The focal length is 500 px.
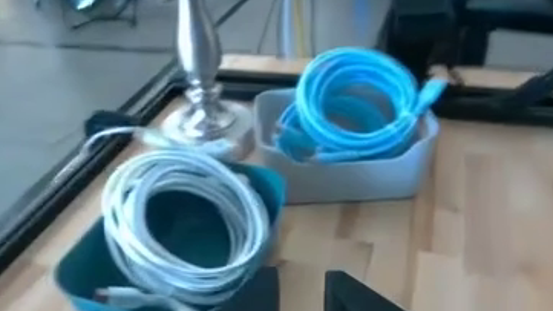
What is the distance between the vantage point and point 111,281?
439 millimetres

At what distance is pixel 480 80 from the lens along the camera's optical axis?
79.0cm

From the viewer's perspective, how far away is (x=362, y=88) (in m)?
0.593

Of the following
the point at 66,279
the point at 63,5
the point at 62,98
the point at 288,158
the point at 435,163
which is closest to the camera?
the point at 66,279

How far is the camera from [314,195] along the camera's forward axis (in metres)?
0.563

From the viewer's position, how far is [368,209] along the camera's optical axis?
0.559 meters

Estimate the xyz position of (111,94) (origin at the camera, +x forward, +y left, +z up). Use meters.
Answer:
(3.170, 1.057, 0.386)

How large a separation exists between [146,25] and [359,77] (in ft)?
12.661

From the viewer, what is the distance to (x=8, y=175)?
2429 millimetres

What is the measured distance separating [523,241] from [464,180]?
4.40 inches

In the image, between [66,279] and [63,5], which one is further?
[63,5]

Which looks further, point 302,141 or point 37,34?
point 37,34

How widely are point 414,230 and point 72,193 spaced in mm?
407

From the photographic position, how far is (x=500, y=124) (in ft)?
2.288

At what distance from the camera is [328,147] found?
1.808 ft

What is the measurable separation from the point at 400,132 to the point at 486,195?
0.129 m

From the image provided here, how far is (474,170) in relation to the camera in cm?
61.2

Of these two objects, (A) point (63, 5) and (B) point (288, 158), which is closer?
(B) point (288, 158)

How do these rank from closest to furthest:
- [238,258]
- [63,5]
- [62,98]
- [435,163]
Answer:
[238,258] → [435,163] → [62,98] → [63,5]

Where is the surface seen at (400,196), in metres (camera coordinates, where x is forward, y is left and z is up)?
(0.566, -0.140, -0.048)

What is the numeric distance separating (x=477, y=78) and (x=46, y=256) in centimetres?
66.0

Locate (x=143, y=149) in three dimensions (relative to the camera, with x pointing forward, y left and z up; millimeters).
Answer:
(697, 188, 8)

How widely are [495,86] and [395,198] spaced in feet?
0.963
